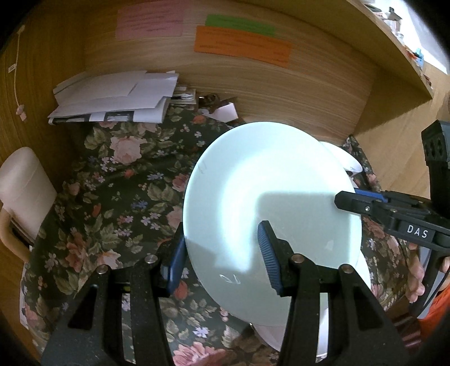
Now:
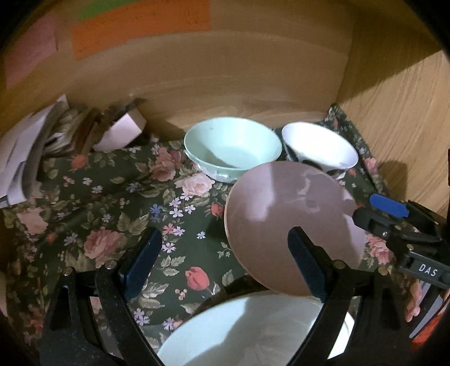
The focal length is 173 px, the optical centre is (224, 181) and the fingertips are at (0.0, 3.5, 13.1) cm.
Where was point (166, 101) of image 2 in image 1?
[248, 105]
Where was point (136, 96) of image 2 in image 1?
[232, 95]
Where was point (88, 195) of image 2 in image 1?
[191, 145]
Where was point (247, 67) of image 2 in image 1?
[302, 99]
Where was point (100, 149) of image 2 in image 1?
[212, 117]
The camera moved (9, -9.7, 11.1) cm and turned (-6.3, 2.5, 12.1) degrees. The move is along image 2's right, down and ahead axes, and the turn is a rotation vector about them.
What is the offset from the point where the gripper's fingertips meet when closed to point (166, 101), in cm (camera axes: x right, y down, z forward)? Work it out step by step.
In image 1: (248, 105)
Lens distortion: too large to triangulate
Estimated depth ≈ 24.8 cm
Right of the camera ≈ -9.4 cm
Down from the camera ≈ -12.9 cm
Offset = (right, down, depth) - fingertips = (-9.4, -12.9, 24.8) - (0.0, 3.5, 13.1) = (-9.4, -16.4, 11.7) cm
Is that point where the fingertips would close? no
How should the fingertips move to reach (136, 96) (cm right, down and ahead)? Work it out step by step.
In image 1: (232, 95)
Lens distortion: too large to triangulate
Estimated depth ≈ 22.2 cm
Right of the camera ≈ -13.8 cm
Down from the camera ≈ -13.3 cm
Offset = (right, down, depth) - fingertips = (-13.8, -13.3, 22.2) - (0.0, 3.5, 13.1) = (-13.8, -16.8, 9.1) cm
Is that point where the fingertips would close? no
